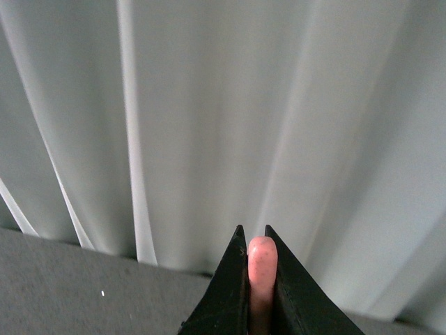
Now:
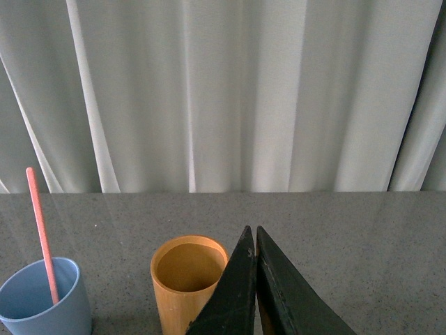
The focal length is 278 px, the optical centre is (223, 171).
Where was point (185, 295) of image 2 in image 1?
out of view
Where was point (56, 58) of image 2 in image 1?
[101, 117]
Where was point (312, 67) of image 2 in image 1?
out of view
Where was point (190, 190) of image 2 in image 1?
hidden
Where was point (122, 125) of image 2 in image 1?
[172, 208]
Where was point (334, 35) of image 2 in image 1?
out of view
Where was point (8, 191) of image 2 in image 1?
[37, 233]
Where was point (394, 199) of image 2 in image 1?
out of view
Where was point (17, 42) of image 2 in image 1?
[54, 103]
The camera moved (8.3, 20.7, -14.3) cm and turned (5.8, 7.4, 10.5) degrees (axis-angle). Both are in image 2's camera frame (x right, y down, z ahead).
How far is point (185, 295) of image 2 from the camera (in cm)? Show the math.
In image 1: out of view, so can't triangulate
Depth ≈ 25.2 cm
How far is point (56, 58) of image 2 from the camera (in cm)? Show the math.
In image 1: (101, 117)
Lens distortion: small
Corrected for the turn = (101, 117) rotated by (-5.8, -7.4, -10.5) degrees = (51, 171)
Parallax in y = 171 - 58 = 113 px
Pixels from centre = 171 - 171 = 0 px
Depth = (focal length × move down - pixels from centre × move ahead) / parallax = (278 × 20.7 - 0 × (-14.3)) / 113 = (5754.6 - 0) / 113 = 5754.6 / 113 = 50.9 cm
